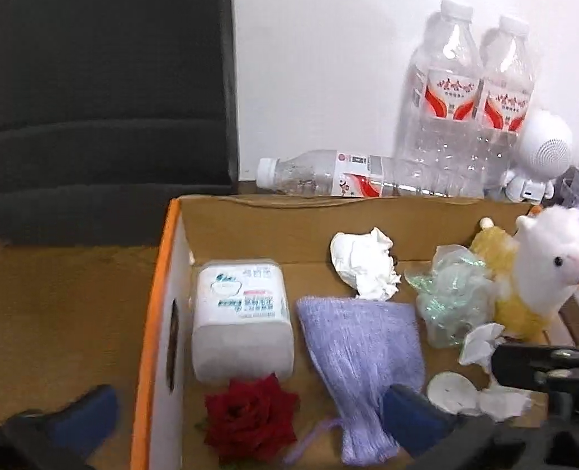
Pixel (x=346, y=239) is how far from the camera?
333 millimetres

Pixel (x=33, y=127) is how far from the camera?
293 millimetres

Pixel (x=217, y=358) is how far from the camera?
244 millimetres

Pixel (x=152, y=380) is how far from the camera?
190 millimetres

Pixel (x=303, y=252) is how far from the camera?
348 millimetres

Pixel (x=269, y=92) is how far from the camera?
412 millimetres

